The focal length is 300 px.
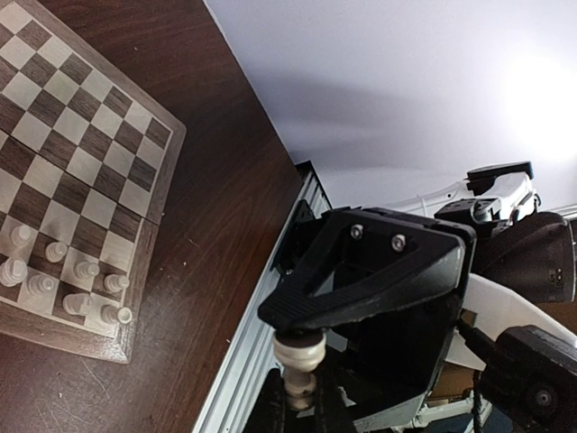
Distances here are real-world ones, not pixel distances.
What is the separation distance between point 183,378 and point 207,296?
0.11 meters

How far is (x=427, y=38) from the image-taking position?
1.571ft

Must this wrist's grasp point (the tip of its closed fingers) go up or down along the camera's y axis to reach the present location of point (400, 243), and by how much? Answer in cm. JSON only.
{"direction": "up", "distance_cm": 4.6}

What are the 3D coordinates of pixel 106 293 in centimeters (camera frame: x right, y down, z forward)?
(-16.7, 6.0, 22.7)

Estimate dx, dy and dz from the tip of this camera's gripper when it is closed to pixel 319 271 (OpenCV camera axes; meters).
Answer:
(0.007, -0.036, 0.019)

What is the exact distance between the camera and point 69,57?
0.21m

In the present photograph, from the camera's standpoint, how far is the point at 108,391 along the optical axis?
0.22 meters

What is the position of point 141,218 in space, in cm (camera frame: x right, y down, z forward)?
(-15.5, -0.7, 27.6)

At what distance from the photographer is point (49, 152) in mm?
196

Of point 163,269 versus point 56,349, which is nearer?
point 56,349

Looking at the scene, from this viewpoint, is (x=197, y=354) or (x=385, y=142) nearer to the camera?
(x=197, y=354)

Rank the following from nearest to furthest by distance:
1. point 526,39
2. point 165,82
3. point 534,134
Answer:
point 165,82 → point 526,39 → point 534,134

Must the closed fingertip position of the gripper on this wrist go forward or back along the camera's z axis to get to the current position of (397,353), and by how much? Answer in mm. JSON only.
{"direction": "forward", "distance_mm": 44}

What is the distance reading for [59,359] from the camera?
188 mm

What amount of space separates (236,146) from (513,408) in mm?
491

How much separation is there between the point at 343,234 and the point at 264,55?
1.934 feet

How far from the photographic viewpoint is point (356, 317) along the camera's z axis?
0.09 meters

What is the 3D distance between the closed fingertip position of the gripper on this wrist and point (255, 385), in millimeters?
356

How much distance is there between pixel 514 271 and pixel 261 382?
0.37 metres

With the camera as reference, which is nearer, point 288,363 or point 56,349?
point 288,363

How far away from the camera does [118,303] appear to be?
0.769 ft

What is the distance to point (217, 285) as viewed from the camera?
38.8cm

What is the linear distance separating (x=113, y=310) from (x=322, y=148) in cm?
58.6

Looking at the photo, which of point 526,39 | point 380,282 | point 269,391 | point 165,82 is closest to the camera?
point 269,391

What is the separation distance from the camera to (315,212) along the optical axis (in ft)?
2.34

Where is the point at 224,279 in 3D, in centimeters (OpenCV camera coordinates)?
(-9.9, 7.3, 40.2)

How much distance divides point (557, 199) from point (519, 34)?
17.73 inches
